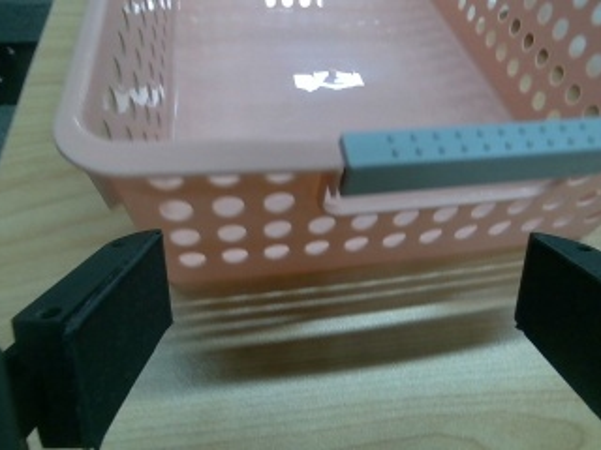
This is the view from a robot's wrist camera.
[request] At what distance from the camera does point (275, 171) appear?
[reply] 97 millimetres, roughly.
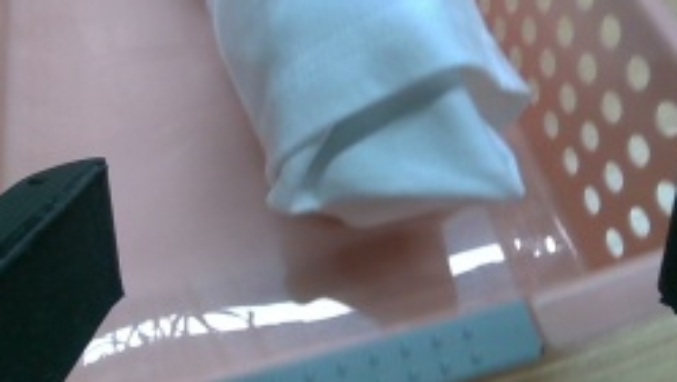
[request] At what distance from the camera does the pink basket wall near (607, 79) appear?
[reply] 169 millimetres, roughly.
